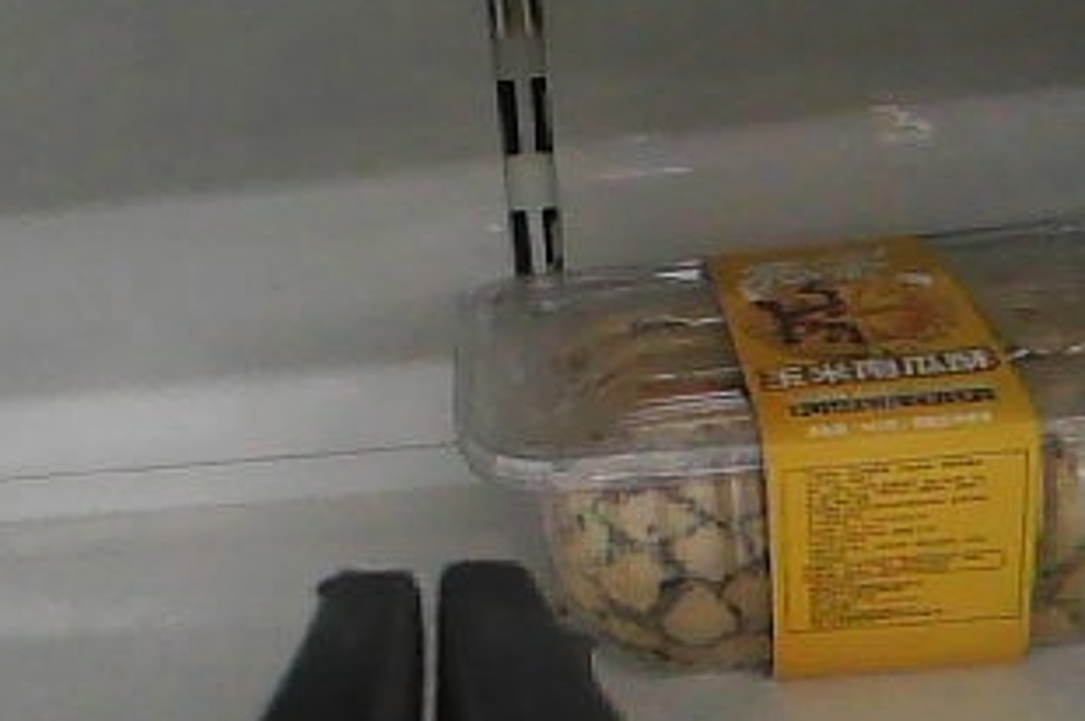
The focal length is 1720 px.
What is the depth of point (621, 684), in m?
0.526
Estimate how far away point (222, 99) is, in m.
0.622
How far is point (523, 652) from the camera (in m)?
0.101
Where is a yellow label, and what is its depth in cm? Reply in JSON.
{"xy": [897, 421], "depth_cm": 46.8}
